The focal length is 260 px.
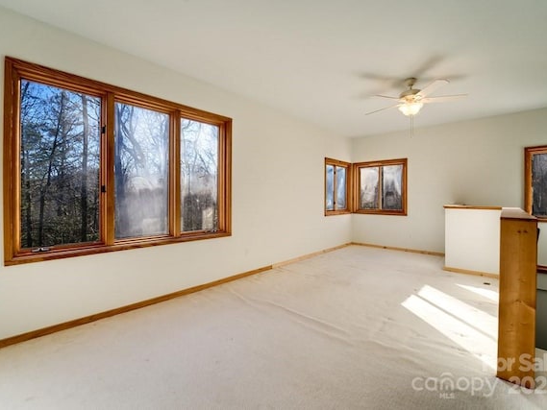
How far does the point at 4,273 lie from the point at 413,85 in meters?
4.86

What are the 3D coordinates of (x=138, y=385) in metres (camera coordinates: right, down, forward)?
(-0.88, 1.18, 1.70)

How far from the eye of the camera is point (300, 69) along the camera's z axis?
3177 millimetres

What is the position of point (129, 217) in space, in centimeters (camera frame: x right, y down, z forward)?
(-164, 14, 297)

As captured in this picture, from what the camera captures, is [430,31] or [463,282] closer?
[430,31]

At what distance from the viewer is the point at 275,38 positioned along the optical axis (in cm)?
255

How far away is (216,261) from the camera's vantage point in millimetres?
3691

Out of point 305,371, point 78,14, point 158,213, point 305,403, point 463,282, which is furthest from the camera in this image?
point 463,282

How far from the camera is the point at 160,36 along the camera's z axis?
8.31 feet

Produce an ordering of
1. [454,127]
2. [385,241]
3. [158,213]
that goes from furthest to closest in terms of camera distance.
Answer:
[385,241] > [454,127] > [158,213]

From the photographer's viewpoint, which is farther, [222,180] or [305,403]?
[222,180]

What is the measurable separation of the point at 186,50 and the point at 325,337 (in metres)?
3.18

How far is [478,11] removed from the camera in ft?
7.07

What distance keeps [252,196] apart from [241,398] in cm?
292

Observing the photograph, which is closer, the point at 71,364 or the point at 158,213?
the point at 71,364

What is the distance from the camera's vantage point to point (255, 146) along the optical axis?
13.9ft

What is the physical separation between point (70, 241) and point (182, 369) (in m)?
1.74

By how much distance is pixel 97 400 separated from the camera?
1.57m

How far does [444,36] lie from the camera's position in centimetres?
250

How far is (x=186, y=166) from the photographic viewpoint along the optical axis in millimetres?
3466

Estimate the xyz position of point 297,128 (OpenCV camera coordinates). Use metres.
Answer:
(0.47, -1.52, 5.14)

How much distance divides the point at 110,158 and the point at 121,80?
2.81 feet

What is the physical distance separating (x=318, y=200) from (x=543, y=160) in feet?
13.1
